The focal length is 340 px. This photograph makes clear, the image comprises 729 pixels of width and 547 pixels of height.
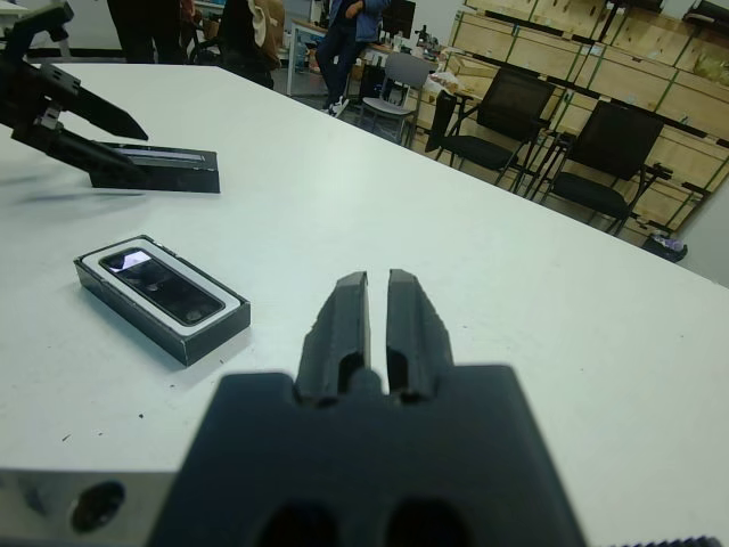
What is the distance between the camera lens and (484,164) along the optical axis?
2.06 metres

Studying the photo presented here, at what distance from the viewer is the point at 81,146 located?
0.957 feet

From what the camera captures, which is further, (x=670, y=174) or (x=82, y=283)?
(x=670, y=174)

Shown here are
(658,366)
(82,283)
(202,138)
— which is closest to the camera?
(82,283)

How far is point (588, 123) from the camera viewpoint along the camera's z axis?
2077mm

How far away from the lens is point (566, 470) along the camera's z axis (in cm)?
21.0

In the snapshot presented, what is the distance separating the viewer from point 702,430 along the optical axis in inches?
10.36

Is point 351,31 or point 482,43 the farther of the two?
point 351,31

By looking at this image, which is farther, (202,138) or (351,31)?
(351,31)

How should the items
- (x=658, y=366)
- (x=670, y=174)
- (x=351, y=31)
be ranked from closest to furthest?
(x=658, y=366) < (x=670, y=174) < (x=351, y=31)

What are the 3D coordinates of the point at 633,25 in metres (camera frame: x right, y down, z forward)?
(1.516, -1.570, 1.916)

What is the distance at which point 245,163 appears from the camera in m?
0.45

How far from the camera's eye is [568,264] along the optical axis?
43.7cm

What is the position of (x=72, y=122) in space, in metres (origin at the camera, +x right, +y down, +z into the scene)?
(-0.390, -0.218, 0.423)

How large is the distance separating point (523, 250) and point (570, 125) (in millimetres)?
2435

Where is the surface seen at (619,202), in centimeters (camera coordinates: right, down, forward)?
(141.4, -52.5, 195.8)

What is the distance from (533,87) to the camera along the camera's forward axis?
7.187 ft

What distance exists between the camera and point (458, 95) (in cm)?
233.9

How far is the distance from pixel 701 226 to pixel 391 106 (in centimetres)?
213.0

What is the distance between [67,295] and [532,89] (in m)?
2.68

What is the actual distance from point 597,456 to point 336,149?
542 mm

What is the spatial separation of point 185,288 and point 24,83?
23.8cm

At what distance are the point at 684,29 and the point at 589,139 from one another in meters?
0.74
